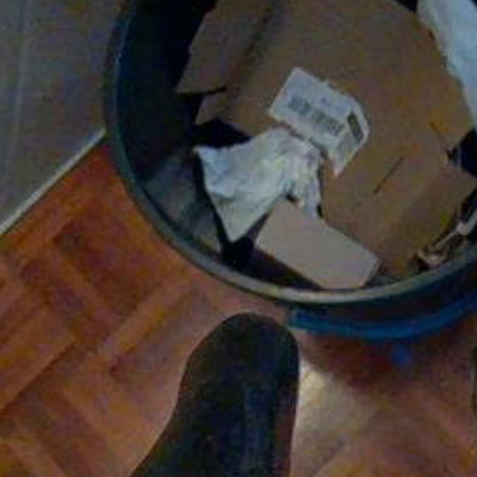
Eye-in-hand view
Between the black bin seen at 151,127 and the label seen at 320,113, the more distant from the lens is the label.
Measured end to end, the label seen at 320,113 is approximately 72 millimetres.
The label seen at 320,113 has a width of 45 millimetres.
